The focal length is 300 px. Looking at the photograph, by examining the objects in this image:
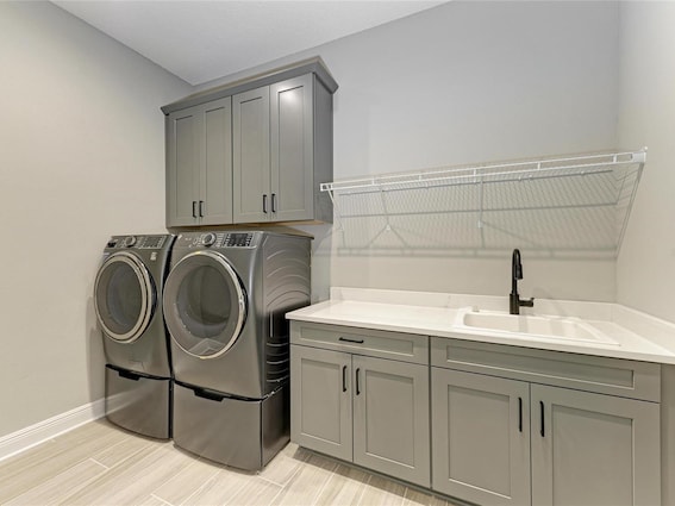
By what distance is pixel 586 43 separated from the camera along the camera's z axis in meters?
1.65

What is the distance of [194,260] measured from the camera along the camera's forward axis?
69.4 inches

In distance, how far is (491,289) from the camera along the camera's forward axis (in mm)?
1835

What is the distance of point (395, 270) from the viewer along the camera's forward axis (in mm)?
2096

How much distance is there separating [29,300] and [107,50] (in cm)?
184

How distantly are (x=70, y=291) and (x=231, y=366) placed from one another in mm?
1307

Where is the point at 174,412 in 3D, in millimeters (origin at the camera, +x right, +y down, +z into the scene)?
(-1016, 991, 1875)

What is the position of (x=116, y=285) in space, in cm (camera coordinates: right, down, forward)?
(-152, 22, 207)

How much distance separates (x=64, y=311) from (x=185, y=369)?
37.7 inches

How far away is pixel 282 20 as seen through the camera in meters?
2.10

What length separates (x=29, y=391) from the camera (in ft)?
5.98

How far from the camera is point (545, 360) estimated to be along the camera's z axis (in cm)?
121

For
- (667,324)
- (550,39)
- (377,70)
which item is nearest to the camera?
(667,324)

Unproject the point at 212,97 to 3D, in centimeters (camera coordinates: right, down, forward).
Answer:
(-97, -121, 234)

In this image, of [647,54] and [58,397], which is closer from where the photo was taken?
[647,54]

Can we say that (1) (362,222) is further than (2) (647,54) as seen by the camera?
Yes

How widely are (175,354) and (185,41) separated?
89.3 inches

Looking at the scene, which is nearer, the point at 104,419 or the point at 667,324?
the point at 667,324

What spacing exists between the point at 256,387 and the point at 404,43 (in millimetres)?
2380

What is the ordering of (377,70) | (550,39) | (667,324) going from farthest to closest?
(377,70)
(550,39)
(667,324)

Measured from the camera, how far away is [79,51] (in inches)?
81.2

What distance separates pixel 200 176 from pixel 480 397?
2.41m

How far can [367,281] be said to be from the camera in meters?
2.18
